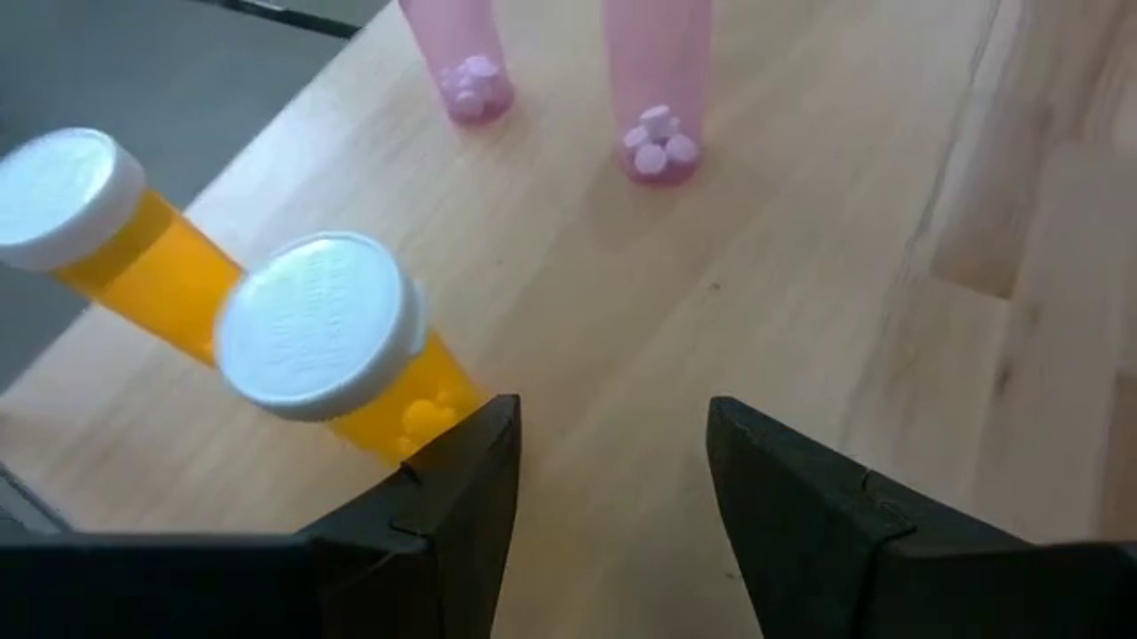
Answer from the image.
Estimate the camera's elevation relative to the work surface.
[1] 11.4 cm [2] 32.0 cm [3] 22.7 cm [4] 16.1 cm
1
